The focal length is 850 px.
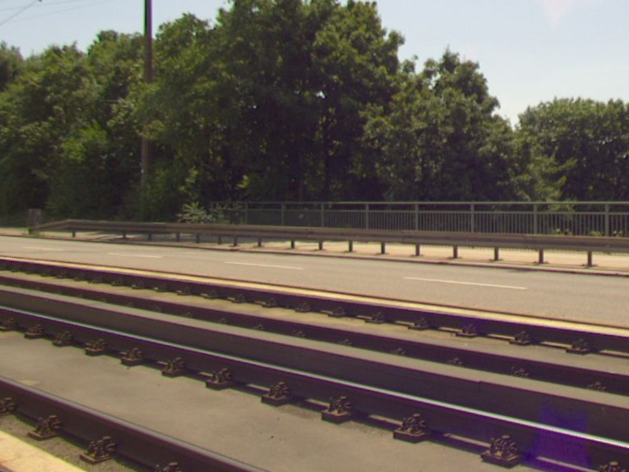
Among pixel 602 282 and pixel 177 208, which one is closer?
pixel 602 282

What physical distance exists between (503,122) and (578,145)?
4420 cm

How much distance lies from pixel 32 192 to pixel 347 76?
104 feet

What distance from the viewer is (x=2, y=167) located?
2409 inches

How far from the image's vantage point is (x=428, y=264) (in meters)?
21.2

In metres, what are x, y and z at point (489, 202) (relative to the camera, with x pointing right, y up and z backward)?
(6.69, 1.21, -32.15)

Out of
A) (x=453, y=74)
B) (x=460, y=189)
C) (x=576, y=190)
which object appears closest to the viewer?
(x=460, y=189)

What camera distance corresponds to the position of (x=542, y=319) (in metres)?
10.5

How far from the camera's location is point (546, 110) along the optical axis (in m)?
73.8

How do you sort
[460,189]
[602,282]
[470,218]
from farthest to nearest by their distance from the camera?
[460,189], [470,218], [602,282]

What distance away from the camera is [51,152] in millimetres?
55140

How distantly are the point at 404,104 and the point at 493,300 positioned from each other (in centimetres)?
1886

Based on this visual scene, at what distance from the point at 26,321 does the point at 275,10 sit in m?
25.2

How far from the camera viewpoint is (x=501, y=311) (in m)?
11.3

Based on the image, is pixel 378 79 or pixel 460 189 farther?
pixel 378 79

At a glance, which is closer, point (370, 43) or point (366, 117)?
point (366, 117)

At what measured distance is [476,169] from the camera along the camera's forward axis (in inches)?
1218

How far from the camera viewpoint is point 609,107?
7074 centimetres

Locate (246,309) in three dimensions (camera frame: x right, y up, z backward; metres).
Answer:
(-0.87, -0.97, -12.05)

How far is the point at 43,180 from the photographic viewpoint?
166 feet

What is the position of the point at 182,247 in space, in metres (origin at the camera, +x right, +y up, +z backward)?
(-4.70, -0.35, -32.86)

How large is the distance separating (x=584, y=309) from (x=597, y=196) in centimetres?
5983

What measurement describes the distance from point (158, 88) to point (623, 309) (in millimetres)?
27797
